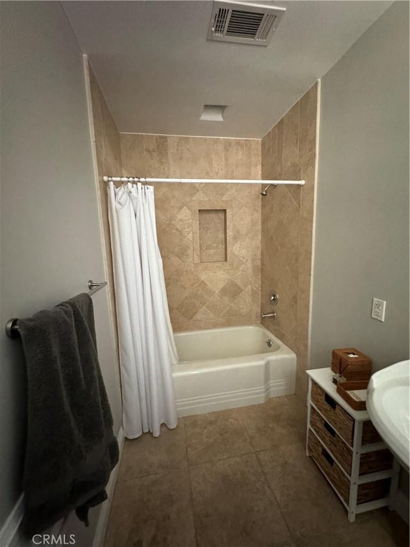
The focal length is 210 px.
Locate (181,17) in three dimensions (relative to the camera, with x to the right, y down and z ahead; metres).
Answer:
(-0.11, -1.23, 1.02)

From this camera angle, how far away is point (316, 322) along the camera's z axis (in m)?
1.65

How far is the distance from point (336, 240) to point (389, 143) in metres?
0.56

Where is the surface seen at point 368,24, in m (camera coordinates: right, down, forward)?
(0.84, -1.27, 1.08)

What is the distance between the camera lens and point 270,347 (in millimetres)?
2225

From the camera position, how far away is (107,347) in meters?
1.35

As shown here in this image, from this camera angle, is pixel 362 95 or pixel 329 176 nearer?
pixel 362 95

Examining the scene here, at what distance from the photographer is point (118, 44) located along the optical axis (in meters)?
1.15

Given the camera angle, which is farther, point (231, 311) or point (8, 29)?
point (231, 311)

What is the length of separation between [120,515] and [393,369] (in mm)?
1527

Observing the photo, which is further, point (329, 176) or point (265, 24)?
point (329, 176)

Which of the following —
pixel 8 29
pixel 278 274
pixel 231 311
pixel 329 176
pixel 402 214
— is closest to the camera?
pixel 8 29

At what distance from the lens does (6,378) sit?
55 cm

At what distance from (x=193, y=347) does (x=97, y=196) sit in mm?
1867

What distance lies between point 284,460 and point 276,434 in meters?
0.20

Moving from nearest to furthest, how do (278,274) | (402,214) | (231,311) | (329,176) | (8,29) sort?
(8,29), (402,214), (329,176), (278,274), (231,311)

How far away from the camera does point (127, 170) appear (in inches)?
85.7

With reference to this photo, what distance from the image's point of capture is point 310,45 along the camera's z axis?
1198 mm

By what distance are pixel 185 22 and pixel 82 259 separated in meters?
1.28

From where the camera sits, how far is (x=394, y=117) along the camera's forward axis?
1.00 meters

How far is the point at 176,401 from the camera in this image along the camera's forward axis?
5.72 ft

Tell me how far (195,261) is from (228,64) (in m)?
1.64

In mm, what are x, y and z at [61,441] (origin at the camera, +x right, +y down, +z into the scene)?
(-415, 487, 610)
